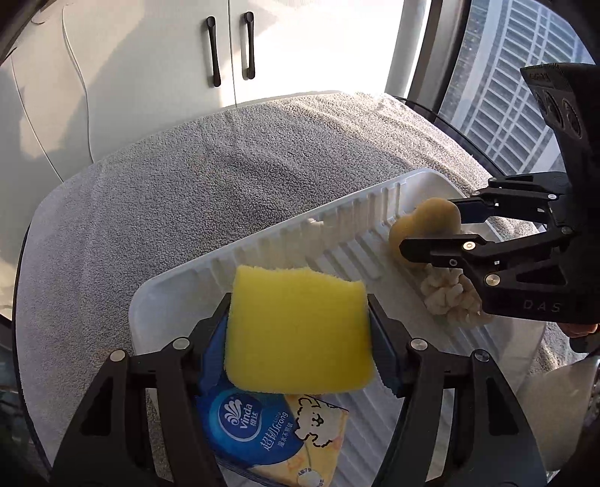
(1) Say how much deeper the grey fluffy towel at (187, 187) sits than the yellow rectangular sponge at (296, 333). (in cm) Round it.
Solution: The grey fluffy towel at (187, 187) sits 11 cm further back.
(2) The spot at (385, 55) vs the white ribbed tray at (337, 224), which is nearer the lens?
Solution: That's the white ribbed tray at (337, 224).
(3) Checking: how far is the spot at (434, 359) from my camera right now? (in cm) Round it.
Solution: I'd estimate 6 cm.
